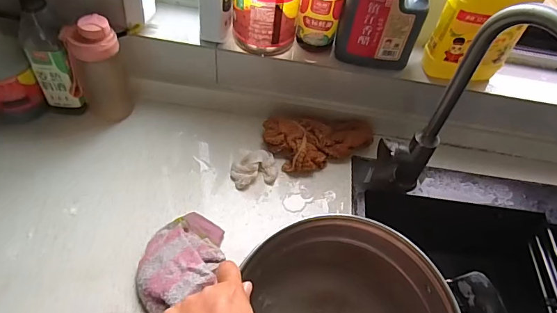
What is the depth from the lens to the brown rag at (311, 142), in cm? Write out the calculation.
Edges: (262, 134), (373, 140)
Actual size parallel to the image plane ≈ 21.2 cm
Size in the image = √((373 - 262)² + (140 - 134)²) = 111 px
Focal length ≈ 390 px
Distance = focal length × actual size / size in the image = 390 × 21.2 / 111 = 74.5 cm
